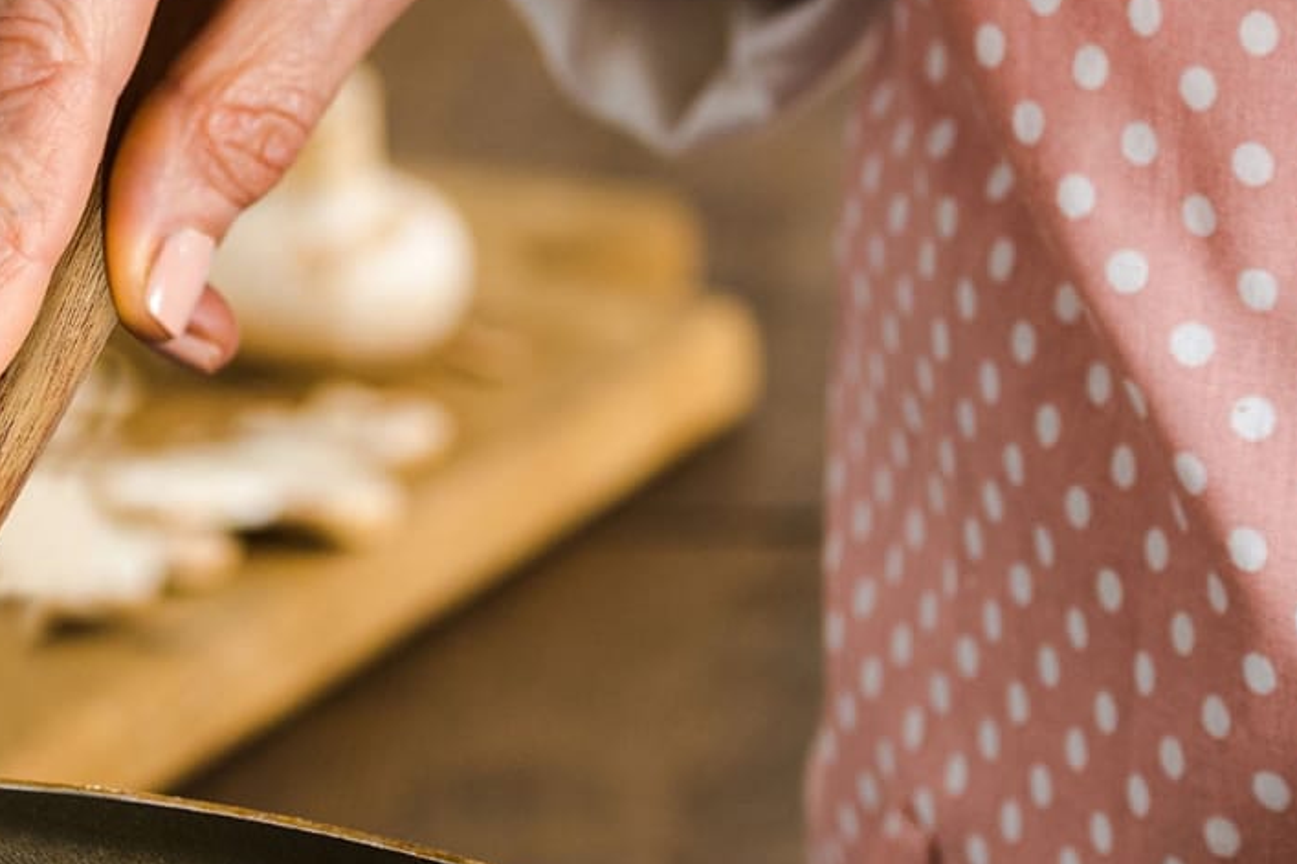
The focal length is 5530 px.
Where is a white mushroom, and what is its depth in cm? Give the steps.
Location: (349, 252)
Opposite edges: (325, 362), (378, 83)
Apparent size = √((378 - 325)² + (362 - 83)²) = 284 px
Real size ≈ 5.5 cm
Distance from the camera = focal length · real size / apparent size = 5530 · 5.5 / 284 = 107.1 cm
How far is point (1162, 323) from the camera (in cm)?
68.8
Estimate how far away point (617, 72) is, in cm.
84.9
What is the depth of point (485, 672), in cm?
99.9
